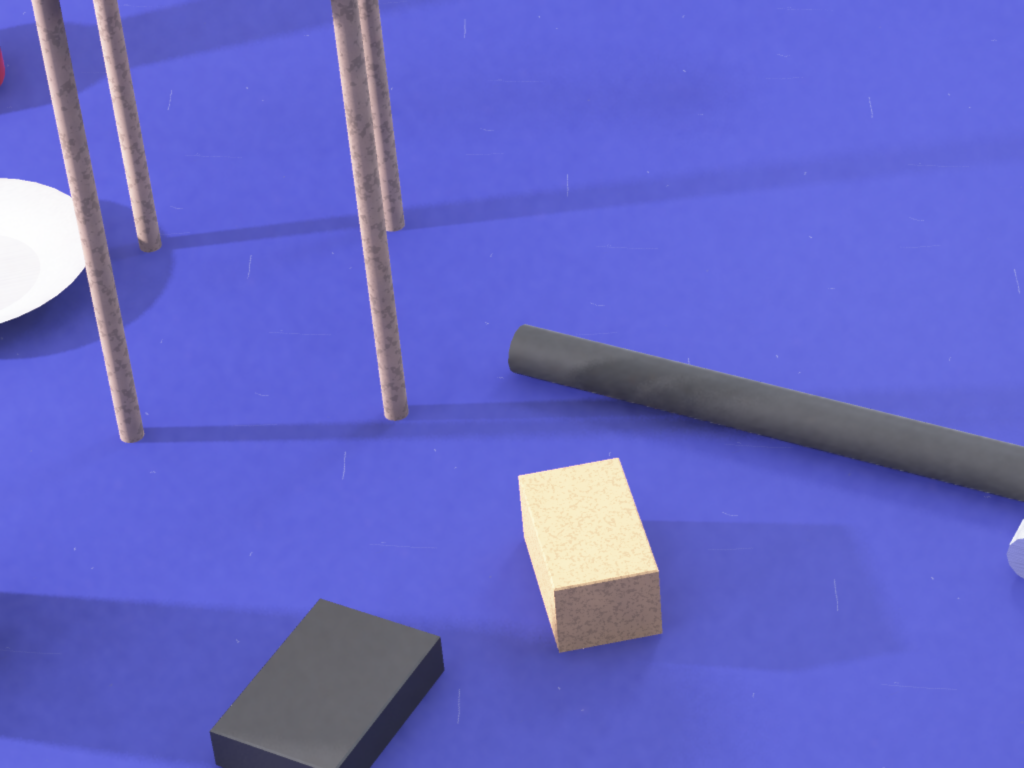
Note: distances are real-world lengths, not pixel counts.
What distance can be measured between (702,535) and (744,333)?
155mm

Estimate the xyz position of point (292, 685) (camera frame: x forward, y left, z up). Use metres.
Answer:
(1.273, 0.095, -0.130)

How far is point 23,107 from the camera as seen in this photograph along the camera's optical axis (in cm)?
170.0

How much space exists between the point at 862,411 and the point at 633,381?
114mm

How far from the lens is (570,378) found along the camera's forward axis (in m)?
1.442

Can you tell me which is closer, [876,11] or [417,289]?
[417,289]

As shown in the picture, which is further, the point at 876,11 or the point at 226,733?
the point at 876,11

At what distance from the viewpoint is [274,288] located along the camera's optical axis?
5.059 ft

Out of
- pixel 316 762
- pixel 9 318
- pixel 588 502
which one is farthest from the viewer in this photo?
pixel 9 318

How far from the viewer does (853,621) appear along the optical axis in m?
1.310

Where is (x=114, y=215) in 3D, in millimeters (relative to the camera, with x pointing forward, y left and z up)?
(1606, 217, 92)

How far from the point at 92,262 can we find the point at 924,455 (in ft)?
1.309

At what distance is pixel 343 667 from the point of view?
1280mm

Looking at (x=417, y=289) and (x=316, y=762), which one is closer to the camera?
(x=316, y=762)

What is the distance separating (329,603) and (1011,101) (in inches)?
21.28

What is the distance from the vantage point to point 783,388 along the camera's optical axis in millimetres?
1406

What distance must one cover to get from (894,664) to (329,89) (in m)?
0.568

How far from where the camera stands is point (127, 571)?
137.4 cm

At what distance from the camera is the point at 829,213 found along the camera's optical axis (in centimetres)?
155.8

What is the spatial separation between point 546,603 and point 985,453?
0.708ft

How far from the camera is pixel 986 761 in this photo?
1237 millimetres

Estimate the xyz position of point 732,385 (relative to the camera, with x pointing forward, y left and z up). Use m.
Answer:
(1.408, -0.105, -0.001)

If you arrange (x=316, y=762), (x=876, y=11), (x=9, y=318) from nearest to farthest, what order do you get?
(x=316, y=762) → (x=9, y=318) → (x=876, y=11)
